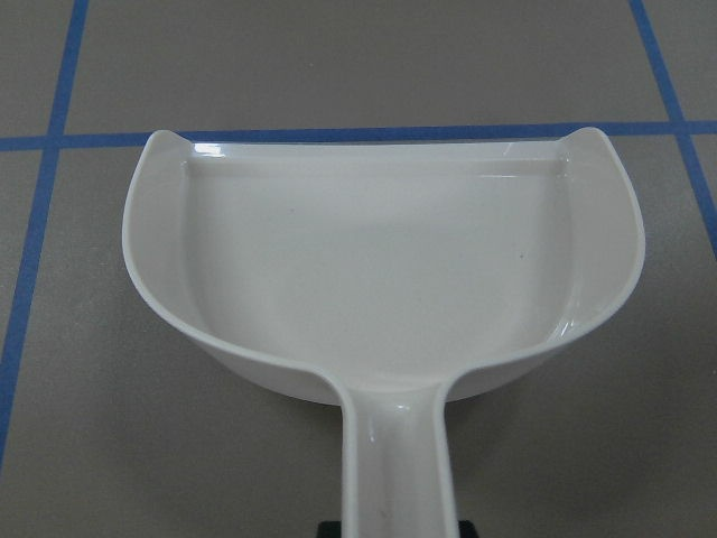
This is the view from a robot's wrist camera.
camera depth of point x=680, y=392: 27.2 centimetres.
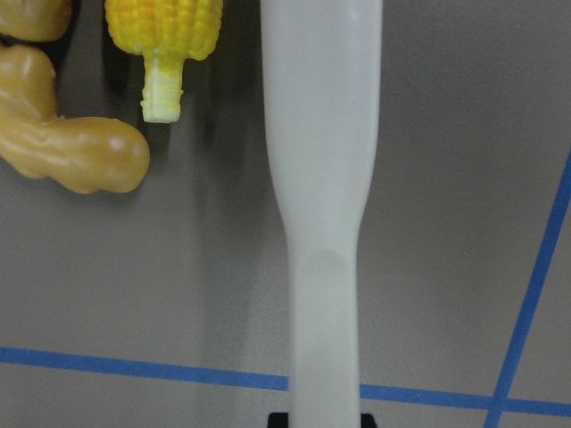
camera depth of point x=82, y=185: 20.5 centimetres.
